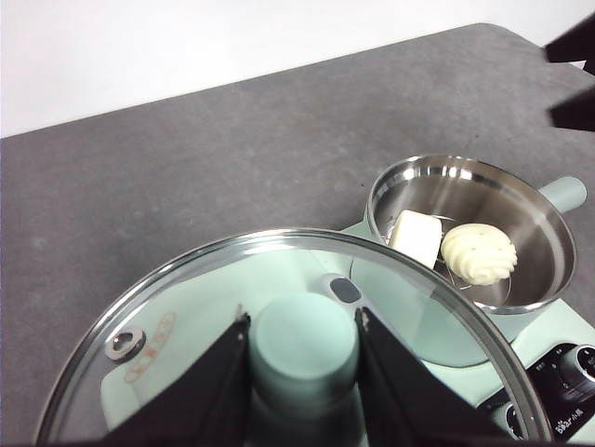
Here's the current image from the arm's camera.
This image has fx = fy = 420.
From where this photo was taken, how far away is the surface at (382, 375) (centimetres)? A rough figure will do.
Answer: 10 cm.
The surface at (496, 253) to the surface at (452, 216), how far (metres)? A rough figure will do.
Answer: 0.06 m.
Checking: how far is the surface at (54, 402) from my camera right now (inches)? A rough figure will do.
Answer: 5 in.
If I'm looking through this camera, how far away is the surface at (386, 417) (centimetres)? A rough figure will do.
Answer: 9 cm.
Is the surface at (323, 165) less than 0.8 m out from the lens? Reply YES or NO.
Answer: YES.
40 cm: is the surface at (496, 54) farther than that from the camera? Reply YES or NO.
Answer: YES.
